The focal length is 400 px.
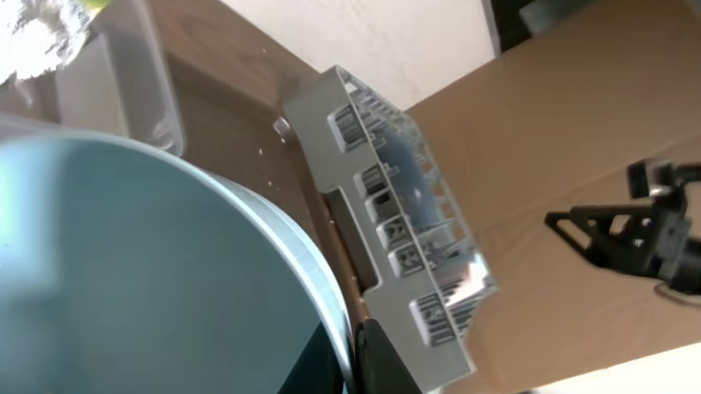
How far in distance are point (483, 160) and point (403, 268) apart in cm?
64.3

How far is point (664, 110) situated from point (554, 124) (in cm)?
22.4

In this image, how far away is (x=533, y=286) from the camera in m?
1.01

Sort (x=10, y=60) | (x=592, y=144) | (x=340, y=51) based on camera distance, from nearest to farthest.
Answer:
1. (x=10, y=60)
2. (x=340, y=51)
3. (x=592, y=144)

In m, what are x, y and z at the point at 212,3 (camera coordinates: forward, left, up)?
(0.550, 0.193, 0.272)

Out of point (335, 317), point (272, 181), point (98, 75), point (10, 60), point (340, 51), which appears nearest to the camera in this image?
point (335, 317)

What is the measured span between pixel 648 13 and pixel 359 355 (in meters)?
1.18

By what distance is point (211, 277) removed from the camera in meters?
0.12

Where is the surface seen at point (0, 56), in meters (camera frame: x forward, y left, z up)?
(0.188, 0.169, 0.068)

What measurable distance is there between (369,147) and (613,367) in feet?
2.79

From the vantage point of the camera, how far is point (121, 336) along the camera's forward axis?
0.419 ft

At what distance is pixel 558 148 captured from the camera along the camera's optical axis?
0.99 meters

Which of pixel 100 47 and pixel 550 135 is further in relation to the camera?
pixel 550 135

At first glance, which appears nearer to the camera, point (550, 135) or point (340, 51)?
point (340, 51)

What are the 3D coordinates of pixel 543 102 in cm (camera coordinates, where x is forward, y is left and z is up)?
(100.9, -49.7, 24.3)

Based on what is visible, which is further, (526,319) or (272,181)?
(526,319)

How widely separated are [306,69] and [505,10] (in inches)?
19.52

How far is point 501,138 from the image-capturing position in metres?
1.05

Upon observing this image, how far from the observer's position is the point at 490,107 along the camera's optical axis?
3.500ft

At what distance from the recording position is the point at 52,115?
10.01 inches

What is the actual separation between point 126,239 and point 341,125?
0.47m

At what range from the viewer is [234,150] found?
0.43 m

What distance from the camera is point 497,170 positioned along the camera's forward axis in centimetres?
105.5
